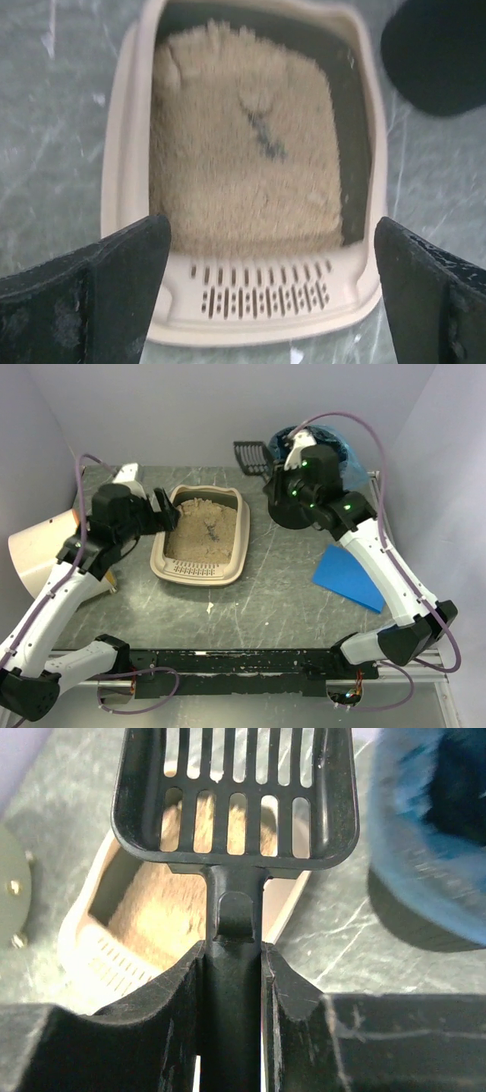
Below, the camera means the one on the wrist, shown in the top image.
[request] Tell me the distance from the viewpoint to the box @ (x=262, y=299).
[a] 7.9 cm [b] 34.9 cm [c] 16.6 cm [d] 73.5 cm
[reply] b
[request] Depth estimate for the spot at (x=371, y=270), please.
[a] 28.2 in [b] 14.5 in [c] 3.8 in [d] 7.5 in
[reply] b
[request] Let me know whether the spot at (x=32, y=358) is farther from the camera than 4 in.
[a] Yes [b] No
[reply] b
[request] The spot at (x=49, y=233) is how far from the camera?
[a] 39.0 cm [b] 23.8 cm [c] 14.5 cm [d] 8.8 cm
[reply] a
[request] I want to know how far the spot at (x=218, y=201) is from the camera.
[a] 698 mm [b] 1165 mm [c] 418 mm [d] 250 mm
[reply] c
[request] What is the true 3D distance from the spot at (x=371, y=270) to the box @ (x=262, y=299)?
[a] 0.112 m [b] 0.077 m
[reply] a
